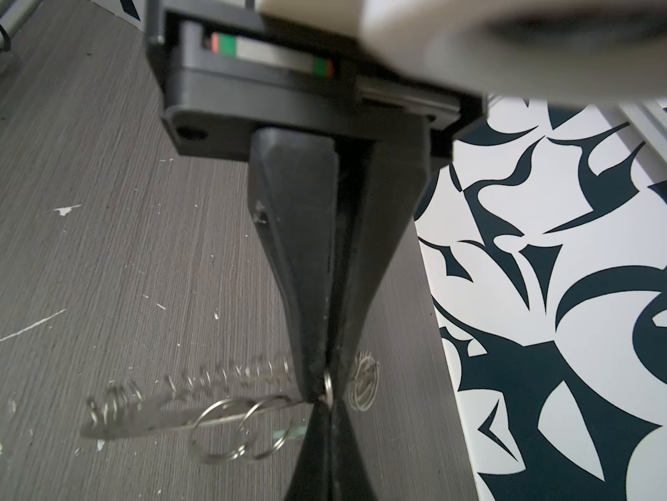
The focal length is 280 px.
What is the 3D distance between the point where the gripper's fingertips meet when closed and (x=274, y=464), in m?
0.270

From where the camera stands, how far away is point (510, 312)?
52.1 cm

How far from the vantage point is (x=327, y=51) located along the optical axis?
75 millimetres

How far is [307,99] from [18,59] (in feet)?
1.501

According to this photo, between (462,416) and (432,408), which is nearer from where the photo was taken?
(432,408)

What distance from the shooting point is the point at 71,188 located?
11.48 inches

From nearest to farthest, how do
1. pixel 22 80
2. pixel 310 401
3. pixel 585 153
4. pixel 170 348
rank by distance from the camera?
1. pixel 310 401
2. pixel 170 348
3. pixel 22 80
4. pixel 585 153

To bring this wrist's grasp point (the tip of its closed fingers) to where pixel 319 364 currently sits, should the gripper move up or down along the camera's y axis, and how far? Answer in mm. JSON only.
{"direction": "up", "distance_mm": 17}

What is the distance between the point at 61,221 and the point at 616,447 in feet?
2.359

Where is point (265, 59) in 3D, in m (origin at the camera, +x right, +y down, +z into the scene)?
(-0.017, -0.044, 0.069)

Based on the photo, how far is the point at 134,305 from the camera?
28.2 centimetres

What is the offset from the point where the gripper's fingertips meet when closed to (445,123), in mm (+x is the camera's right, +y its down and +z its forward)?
(41, -92, 3)

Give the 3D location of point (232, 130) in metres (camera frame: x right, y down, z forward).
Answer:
(-0.026, -0.029, 0.071)

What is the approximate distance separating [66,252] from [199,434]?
0.210 meters

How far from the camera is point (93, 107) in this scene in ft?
1.118

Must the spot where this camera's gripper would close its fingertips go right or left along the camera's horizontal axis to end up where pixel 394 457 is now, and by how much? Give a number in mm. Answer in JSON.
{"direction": "right", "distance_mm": 89}

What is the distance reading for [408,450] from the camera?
1.346 ft

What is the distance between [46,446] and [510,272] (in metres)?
0.656

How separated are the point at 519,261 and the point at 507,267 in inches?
0.87

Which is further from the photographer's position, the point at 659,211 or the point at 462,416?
the point at 462,416

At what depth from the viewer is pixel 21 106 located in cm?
29.5

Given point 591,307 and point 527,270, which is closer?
point 591,307

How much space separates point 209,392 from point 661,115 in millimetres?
675

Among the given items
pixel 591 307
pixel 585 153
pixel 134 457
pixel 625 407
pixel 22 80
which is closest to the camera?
pixel 134 457

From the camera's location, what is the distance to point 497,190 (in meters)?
0.593

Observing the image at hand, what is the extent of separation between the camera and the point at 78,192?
0.293 m

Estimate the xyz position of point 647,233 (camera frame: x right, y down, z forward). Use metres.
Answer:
(0.447, -0.022, 0.405)
